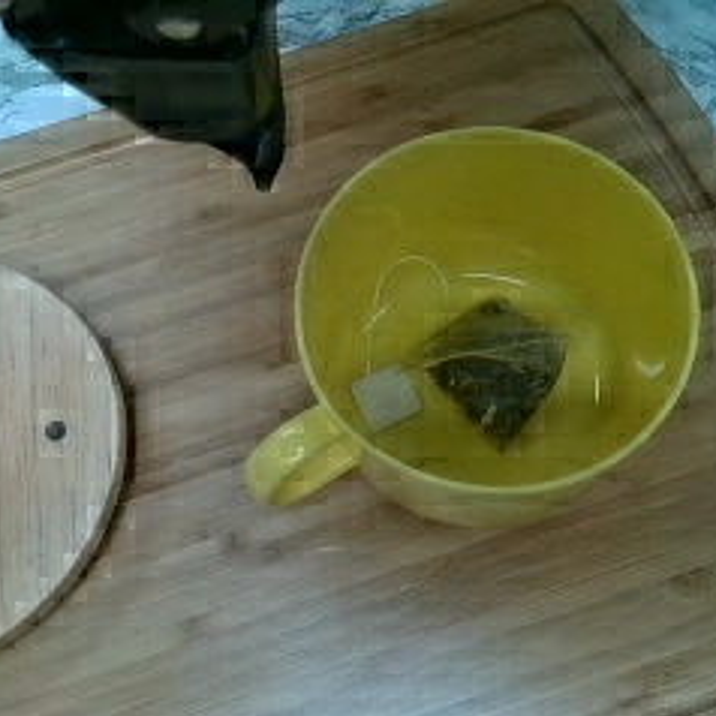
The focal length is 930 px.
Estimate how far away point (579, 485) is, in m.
0.24
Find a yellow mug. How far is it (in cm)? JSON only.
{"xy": [491, 215], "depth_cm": 30.5}
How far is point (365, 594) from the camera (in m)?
0.30
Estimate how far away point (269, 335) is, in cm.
33.8
